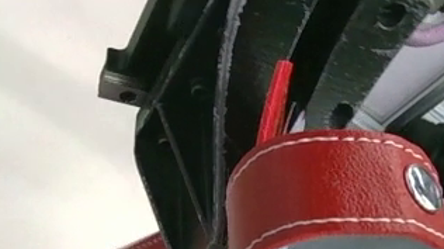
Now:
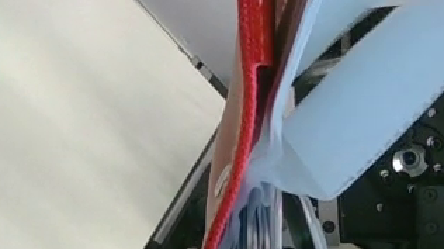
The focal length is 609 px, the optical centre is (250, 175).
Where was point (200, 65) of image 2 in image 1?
hidden
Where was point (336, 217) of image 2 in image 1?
hidden
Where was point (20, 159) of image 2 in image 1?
[27, 154]
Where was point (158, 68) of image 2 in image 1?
hidden
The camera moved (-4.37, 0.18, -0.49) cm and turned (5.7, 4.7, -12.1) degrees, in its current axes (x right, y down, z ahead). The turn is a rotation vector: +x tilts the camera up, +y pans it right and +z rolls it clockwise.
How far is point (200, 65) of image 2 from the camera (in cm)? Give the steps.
In image 1: hidden, so can't triangulate
Depth ~ 93.6 cm
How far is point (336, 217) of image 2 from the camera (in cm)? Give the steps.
In image 1: hidden, so can't triangulate
Depth ~ 28.1 cm
